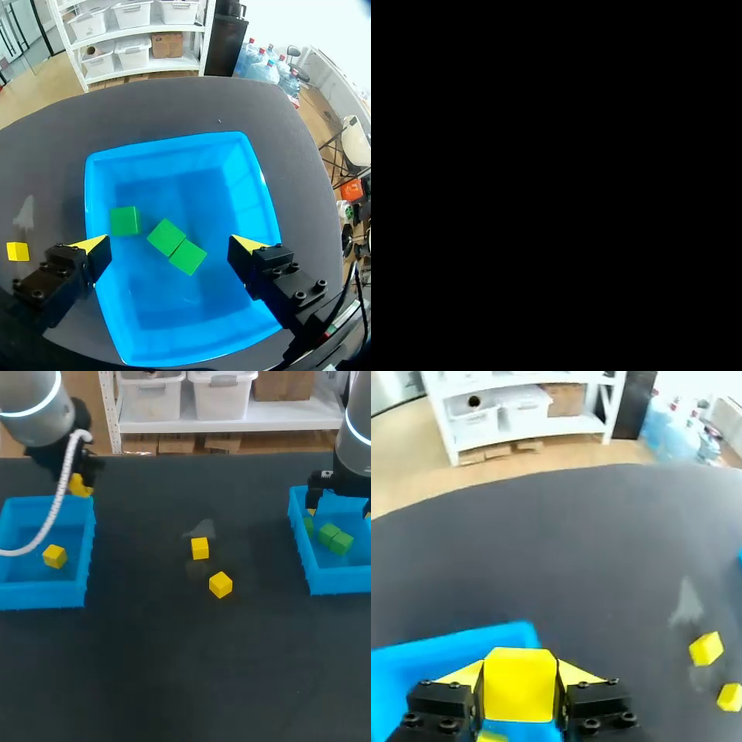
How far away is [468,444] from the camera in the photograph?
1.22 meters

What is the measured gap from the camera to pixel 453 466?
4.354 feet

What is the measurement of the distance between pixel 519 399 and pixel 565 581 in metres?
1.30

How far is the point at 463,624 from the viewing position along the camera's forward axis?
0.23 meters

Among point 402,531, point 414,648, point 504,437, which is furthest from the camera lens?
point 504,437

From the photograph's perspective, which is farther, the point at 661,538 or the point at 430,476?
the point at 430,476

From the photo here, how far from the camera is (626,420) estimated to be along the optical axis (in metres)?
1.42

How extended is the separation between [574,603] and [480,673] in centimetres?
16.7

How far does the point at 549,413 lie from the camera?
1.35 meters

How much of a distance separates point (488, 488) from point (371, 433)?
8.424 feet

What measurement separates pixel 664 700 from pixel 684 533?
0.24 meters

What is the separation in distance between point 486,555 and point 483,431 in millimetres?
1248

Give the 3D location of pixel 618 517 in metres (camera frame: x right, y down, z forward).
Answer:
(0.090, -0.057, 0.316)

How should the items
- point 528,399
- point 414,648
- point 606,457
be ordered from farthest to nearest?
point 606,457 → point 528,399 → point 414,648

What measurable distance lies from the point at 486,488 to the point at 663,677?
1.145 ft

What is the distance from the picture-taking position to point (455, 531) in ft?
0.91

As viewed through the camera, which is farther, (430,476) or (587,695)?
(430,476)

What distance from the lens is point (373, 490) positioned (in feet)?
3.94

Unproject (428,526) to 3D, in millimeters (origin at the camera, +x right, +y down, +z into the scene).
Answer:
(-173, -44, 276)

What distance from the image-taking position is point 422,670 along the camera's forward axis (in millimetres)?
190

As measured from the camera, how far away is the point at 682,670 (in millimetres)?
228

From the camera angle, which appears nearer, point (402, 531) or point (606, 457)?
point (402, 531)

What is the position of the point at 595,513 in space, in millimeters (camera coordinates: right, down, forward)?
(56, -60, 314)
